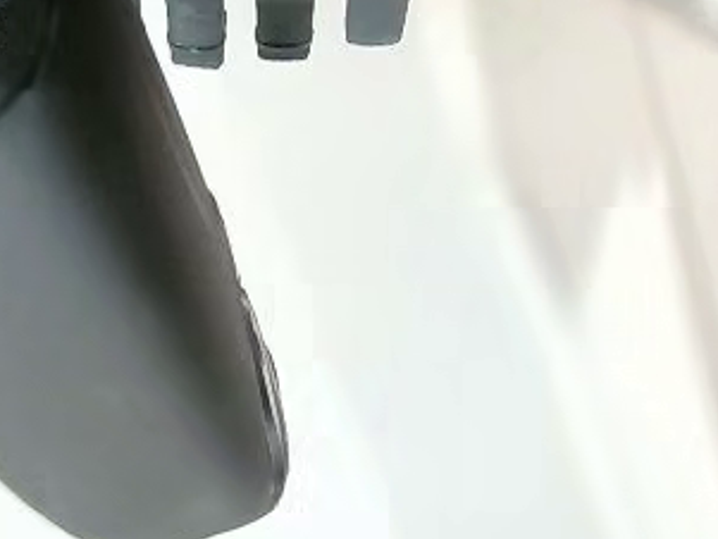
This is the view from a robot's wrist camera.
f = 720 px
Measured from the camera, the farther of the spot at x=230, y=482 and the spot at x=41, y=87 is the spot at x=230, y=482.
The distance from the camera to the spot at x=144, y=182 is 2.0 in.
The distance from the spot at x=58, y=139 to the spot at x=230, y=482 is 1.7 in.
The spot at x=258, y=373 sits 3.0 in from the camera.
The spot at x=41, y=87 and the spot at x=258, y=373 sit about 1.7 in from each other.
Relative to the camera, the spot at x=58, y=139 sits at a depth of 1.7 in.
